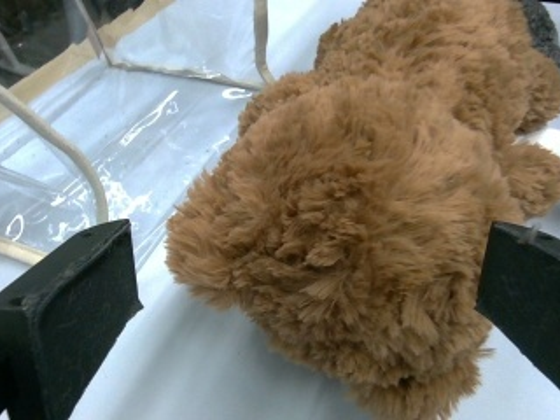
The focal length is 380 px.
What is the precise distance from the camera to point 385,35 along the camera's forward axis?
0.649ft

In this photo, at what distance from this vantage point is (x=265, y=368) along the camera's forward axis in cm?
20.7

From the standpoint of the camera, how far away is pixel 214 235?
148 mm

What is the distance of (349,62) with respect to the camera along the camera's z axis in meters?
0.197

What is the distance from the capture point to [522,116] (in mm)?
215

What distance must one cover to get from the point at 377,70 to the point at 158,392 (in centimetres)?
20.0

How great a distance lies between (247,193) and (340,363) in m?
0.071

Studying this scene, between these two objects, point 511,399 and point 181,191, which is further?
point 181,191

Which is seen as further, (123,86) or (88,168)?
(123,86)

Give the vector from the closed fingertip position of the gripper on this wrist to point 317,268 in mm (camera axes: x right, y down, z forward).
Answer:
(5, 12, 13)

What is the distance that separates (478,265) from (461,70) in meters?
0.106

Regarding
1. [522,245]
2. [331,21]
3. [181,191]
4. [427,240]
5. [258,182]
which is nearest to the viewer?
[522,245]

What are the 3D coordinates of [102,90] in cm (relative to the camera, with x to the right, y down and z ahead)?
(-18.7, -12.6, 39.5)

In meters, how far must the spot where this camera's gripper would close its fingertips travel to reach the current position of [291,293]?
0.031

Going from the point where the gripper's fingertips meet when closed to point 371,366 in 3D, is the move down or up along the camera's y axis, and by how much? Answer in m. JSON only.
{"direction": "down", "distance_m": 0.049}

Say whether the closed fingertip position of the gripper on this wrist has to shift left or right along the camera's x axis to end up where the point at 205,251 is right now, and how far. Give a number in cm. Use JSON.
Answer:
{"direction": "left", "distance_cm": 3.7}

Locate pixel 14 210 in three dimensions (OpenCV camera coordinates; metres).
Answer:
(-0.208, 0.001, 0.292)

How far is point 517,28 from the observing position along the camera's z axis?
22.3cm

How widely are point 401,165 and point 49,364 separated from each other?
0.109 m

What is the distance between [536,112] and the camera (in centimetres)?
28.8

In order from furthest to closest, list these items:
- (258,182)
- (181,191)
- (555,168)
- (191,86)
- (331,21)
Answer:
(331,21) > (191,86) > (181,191) > (555,168) > (258,182)

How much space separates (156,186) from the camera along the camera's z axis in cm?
30.0

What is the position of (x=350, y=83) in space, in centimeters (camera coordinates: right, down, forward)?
(2.9, -5.2, 15.6)

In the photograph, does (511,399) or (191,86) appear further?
(191,86)

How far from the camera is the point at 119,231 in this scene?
3.32 inches

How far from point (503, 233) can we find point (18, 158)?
381 millimetres

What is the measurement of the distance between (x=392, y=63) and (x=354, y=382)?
5.71 inches
